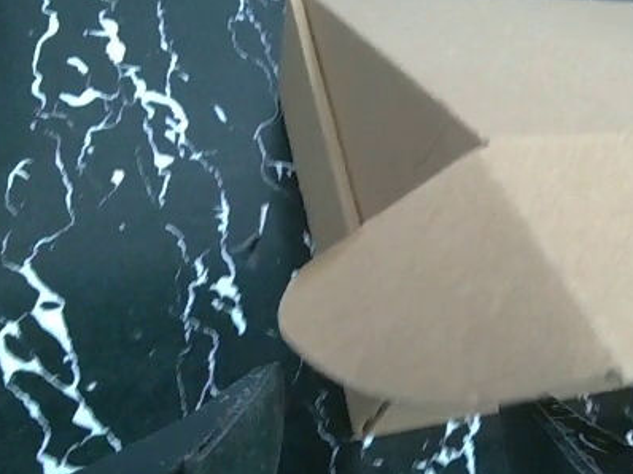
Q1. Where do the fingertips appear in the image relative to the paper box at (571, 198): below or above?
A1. The fingertips appear below the paper box at (571, 198) in the image.

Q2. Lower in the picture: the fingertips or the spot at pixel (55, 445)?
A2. In the picture, the spot at pixel (55, 445) appears lower than the fingertips.

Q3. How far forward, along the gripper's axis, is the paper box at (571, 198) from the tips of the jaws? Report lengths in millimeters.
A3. Something like 12 millimeters.

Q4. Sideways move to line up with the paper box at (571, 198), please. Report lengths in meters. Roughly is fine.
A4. Maybe 0.03 meters right.

